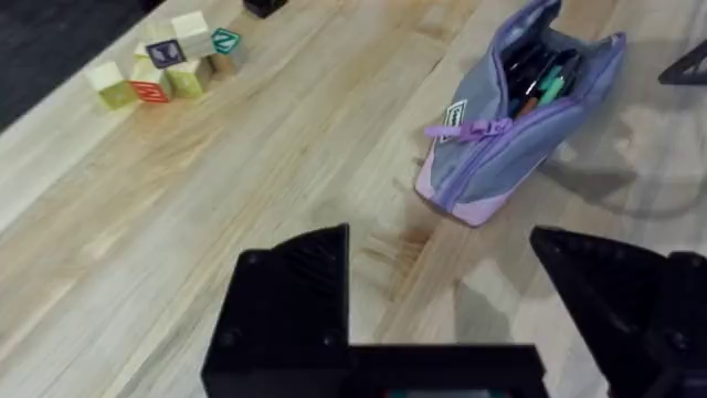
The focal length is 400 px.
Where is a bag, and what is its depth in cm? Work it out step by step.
Position in the image: (485, 155)
Opposite edges: (467, 75), (560, 142)
Apparent size = sqrt((560 - 467)**2 + (142 - 75)**2) = 115 px
Actual size ~ 9.6 cm
Distance = focal length * actual size / apparent size = 400 * 9.6 / 115 = 33.4 cm
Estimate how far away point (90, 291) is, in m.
0.331
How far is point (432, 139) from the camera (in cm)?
40.0
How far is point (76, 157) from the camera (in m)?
0.385
